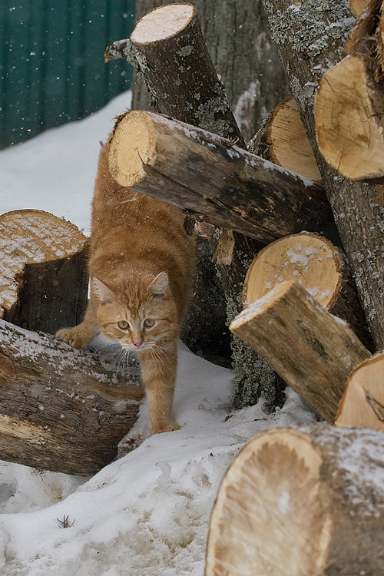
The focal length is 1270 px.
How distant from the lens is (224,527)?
245 cm

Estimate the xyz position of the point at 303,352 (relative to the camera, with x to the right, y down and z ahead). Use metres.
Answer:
(0.31, 0.18, 3.50)

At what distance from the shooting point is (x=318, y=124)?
3.95 metres

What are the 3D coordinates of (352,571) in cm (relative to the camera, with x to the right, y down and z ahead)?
(27, 48, 217)

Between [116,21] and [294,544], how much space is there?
13.2 meters

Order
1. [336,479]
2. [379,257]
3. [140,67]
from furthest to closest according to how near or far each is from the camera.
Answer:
[140,67] → [379,257] → [336,479]

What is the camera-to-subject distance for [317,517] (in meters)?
2.16

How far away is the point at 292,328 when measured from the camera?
11.1ft

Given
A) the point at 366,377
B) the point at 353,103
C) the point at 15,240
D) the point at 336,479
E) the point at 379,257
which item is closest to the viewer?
the point at 336,479

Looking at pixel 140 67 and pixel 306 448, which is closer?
pixel 306 448

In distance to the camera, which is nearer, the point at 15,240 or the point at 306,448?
the point at 306,448

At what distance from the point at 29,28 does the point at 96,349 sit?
9154mm

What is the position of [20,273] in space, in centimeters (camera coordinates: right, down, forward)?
(-87, -7, 643)

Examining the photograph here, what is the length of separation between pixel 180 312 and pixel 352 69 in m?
3.35

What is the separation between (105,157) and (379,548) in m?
5.19

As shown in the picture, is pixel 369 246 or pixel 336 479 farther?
pixel 369 246

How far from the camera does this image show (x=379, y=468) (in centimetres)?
242

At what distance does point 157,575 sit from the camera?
4129 millimetres

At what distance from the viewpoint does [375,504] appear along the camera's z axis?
2.25m

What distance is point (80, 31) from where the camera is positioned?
49.3 feet

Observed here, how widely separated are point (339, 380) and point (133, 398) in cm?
287

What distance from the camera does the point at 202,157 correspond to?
4355mm

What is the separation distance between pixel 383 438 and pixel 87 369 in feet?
11.7
